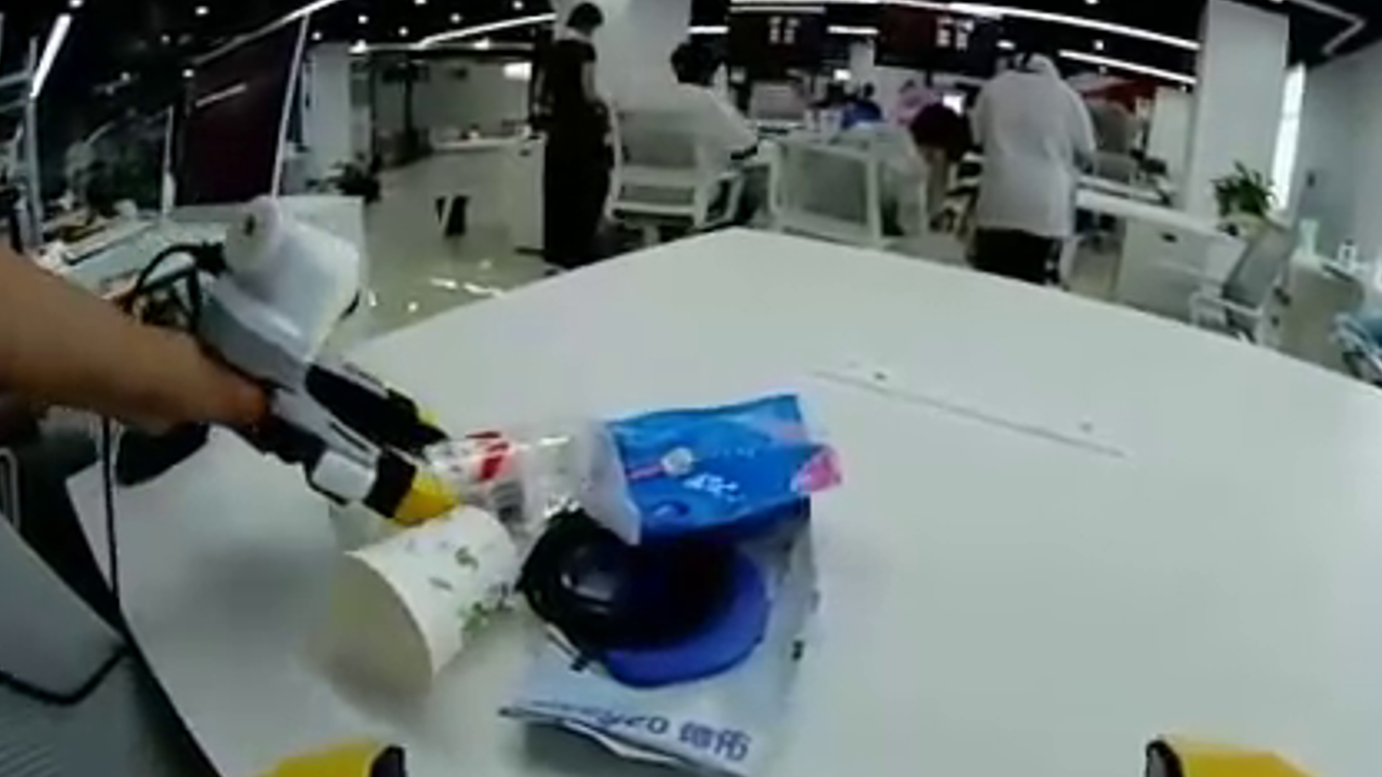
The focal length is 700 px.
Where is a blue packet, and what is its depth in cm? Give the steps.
Location: (679, 473)
Endpoints: (590, 486), (833, 450)
Size in pixels = sqrt((833 - 590)**2 + (486 - 450)**2) = 246 px
Physical size ~ 13.6 cm
Depth = focal length * physical size / size in pixels = 700 * 13.6 / 246 = 38.7 cm
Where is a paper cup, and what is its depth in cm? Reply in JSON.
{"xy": [413, 596], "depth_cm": 26.4}
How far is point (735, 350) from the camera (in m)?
0.71
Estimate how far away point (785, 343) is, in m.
0.74
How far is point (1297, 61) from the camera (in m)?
3.83
